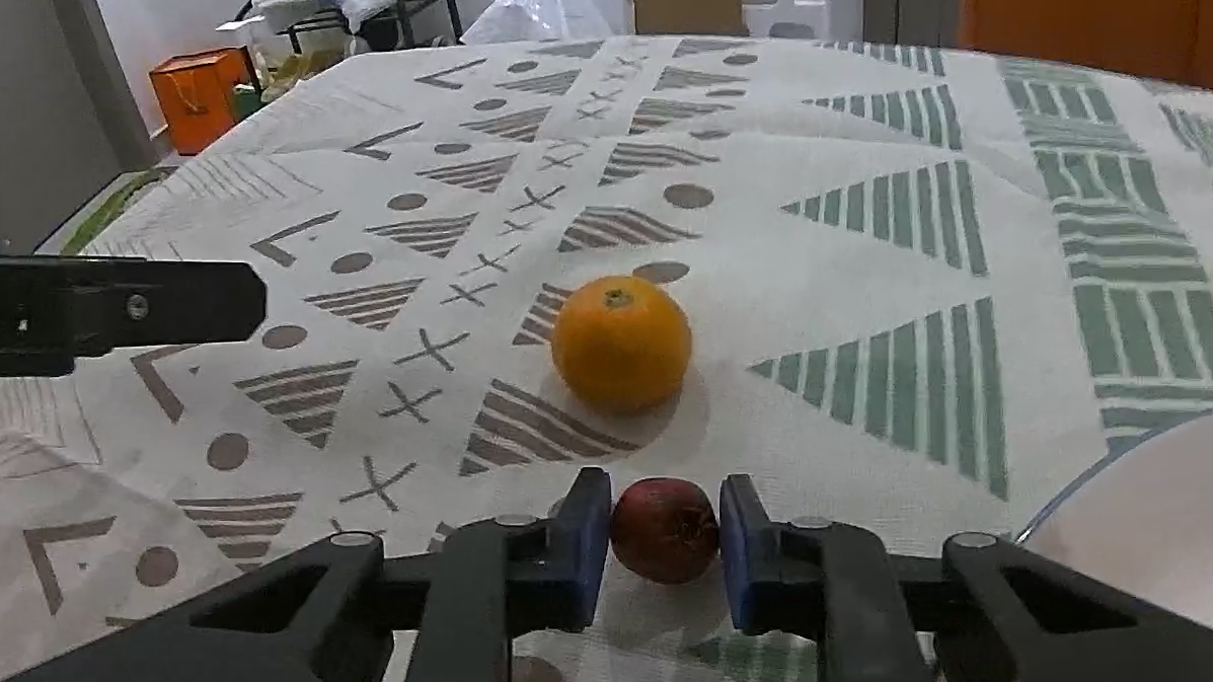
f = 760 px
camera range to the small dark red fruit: 13.8 centimetres
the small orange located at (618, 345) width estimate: 3.8 centimetres
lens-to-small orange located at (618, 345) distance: 19.7 centimetres
